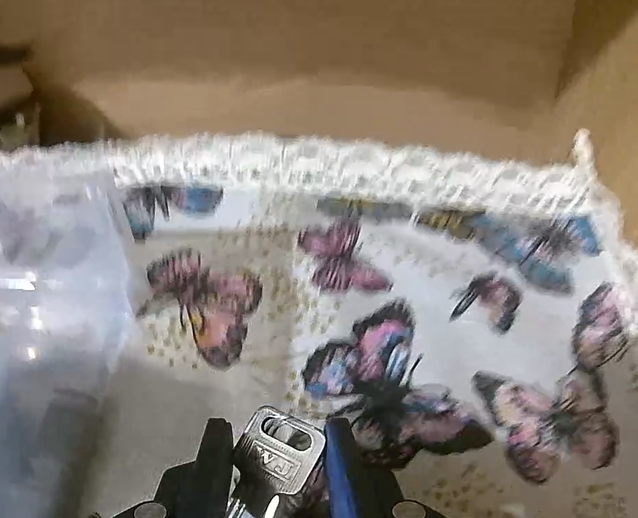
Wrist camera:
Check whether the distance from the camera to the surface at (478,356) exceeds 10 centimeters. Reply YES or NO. YES
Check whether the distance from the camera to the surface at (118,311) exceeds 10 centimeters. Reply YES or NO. YES
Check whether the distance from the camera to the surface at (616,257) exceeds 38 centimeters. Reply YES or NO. NO
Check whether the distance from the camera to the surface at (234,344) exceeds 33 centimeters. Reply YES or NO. NO
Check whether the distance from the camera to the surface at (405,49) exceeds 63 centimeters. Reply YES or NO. NO
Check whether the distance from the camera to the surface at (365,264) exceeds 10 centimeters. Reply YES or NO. YES
